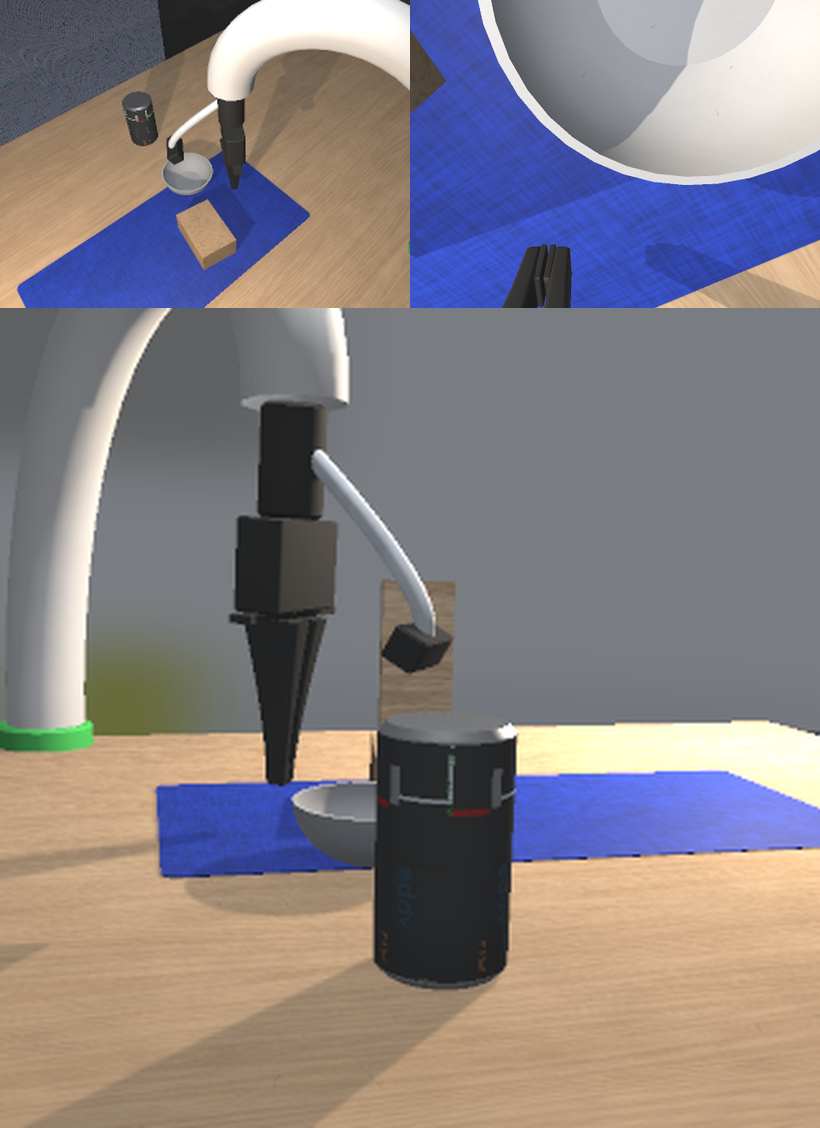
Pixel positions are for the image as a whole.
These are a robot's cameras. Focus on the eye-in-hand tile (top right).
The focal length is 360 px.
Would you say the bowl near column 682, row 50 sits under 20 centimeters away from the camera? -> yes
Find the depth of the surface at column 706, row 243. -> around 17.5 centimeters
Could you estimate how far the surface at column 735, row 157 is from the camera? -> around 11.0 centimeters
